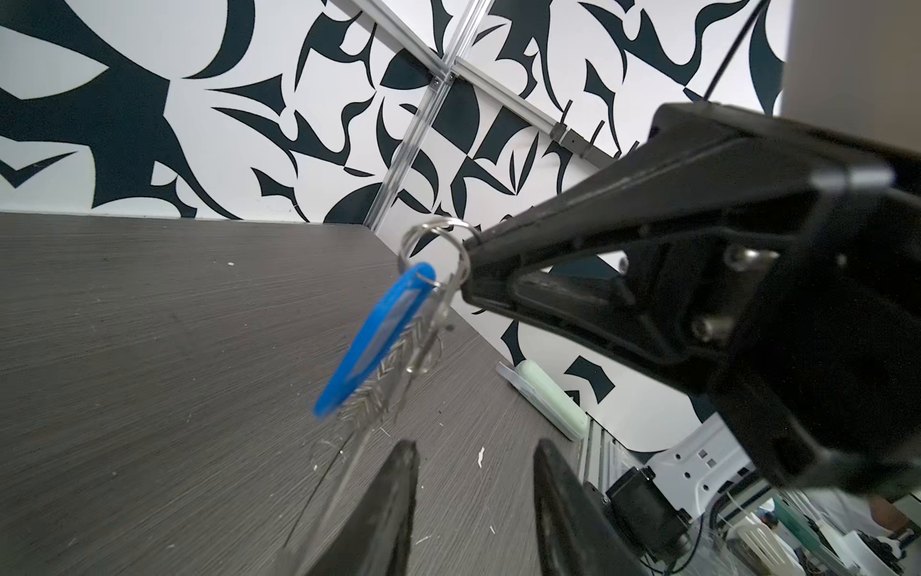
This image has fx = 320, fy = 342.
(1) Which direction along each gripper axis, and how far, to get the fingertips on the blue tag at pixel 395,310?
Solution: Shift 2.1cm to the left, 3.9cm up and 1.5cm forward.
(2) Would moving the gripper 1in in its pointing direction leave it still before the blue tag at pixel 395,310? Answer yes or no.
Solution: No
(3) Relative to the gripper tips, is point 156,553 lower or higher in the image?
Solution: Point 156,553 is lower in the image.
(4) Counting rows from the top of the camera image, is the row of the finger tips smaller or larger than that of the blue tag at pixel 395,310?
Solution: The row number is larger for the finger tips.
